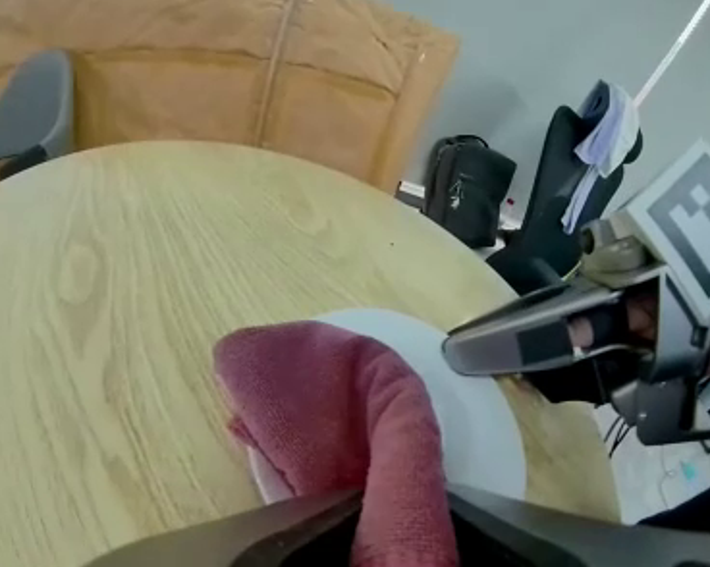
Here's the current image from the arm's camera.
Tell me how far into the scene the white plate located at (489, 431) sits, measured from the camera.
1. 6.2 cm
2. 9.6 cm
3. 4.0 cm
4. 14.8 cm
4.
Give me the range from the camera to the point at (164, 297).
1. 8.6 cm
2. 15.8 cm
2.
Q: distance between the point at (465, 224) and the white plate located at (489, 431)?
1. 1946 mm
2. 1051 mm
2.
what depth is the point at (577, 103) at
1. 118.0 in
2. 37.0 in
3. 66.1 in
2.
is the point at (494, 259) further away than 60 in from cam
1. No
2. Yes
1.
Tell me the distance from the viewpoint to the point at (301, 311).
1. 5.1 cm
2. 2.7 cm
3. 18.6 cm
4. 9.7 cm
3.
